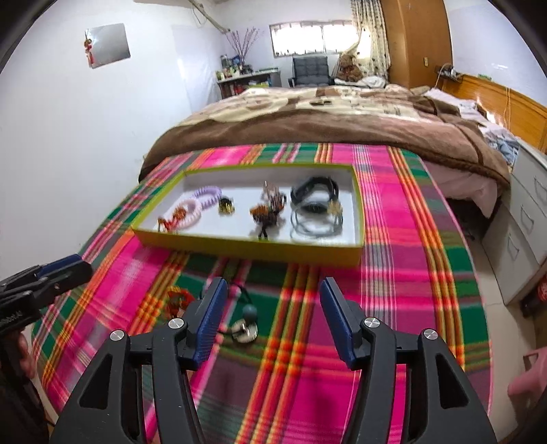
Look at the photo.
depth of the surface at <167, 81>:
1.44 meters
the surface at <270, 121> observed depth:
0.76 meters
more remote of the surface at <141, 72> and the surface at <305, 60>:
The surface at <305, 60>
distance camera to the surface at <279, 62>:
2.19 meters
the surface at <246, 254> depth from viewpoint:
0.20 meters
viewer distance to the surface at <213, 119>:
0.84 meters
spatial distance the surface at <141, 72> to the surface at <167, 81>:
0.33 meters
the surface at <246, 254> distance from the surface at <213, 119>:
0.85 meters
